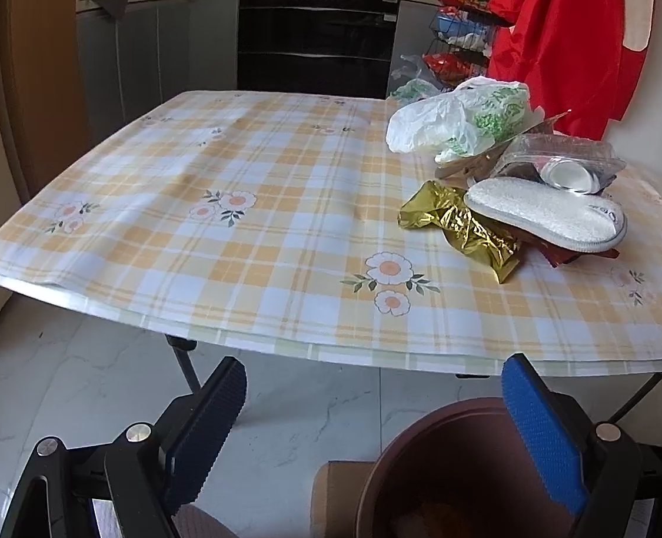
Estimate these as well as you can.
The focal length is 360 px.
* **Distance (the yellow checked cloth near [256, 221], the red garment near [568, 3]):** 71.6 cm.
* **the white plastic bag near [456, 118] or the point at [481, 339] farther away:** The white plastic bag near [456, 118].
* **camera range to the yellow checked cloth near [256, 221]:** 33.5 cm.
